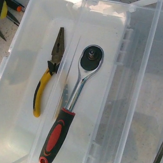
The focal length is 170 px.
the case at x=18, y=55 left/right from fingers:
left 94 mm
forward reach from fingertips to the case at x=18, y=55:
176 mm
